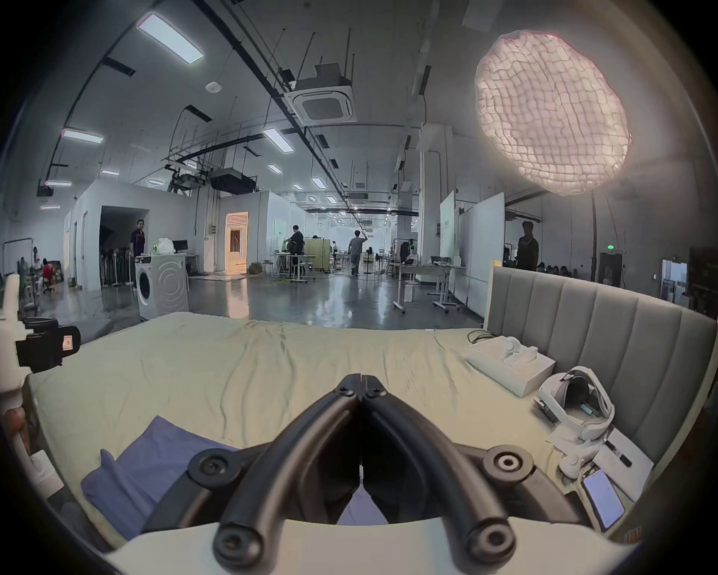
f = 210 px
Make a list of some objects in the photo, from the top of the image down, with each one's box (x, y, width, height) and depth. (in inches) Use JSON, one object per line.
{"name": "ceiling air conditioner", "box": [209, 168, 48, 27], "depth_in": 217.3}
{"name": "white partition board", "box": [451, 193, 53, 124], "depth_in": 114.2}
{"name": "white folding table", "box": [288, 254, 28, 29], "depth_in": 237.0}
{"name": "white folding table", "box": [393, 264, 70, 50], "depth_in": 144.0}
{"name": "white box", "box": [404, 282, 16, 20], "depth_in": 153.5}
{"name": "white box", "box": [466, 336, 89, 61], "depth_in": 24.7}
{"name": "white VR controller", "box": [502, 337, 36, 30], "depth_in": 22.0}

